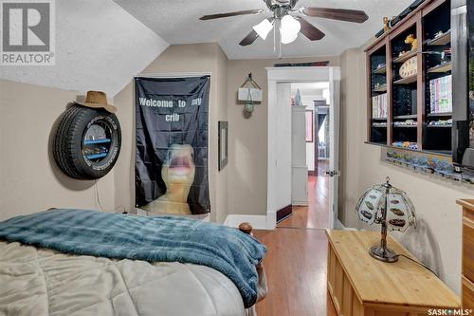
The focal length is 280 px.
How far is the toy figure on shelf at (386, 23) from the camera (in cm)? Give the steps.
Opposite edges: (385, 16), (386, 31)
Real size ≈ 12.2 cm
Size in the image = sqrt((386 - 385)^2 + (31 - 16)^2) = 15 px
Distance from the camera = focal length * real size / size in the image = 280 * 12.2 / 15 = 227.7 cm
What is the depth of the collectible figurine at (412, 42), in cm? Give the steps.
Opposite edges: (406, 36), (417, 48)
Real size ≈ 11.6 cm
Size in the image = sqrt((417 - 406)^2 + (48 - 36)^2) = 16 px
Distance from the camera = focal length * real size / size in the image = 280 * 11.6 / 16 = 203.0 cm
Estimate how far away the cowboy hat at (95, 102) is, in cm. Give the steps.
Opposite edges: (74, 101), (116, 111)
Real size ≈ 39.2 cm
Size in the image = sqrt((116 - 74)^2 + (111 - 101)^2) = 43 px
Distance from the camera = focal length * real size / size in the image = 280 * 39.2 / 43 = 255.3 cm
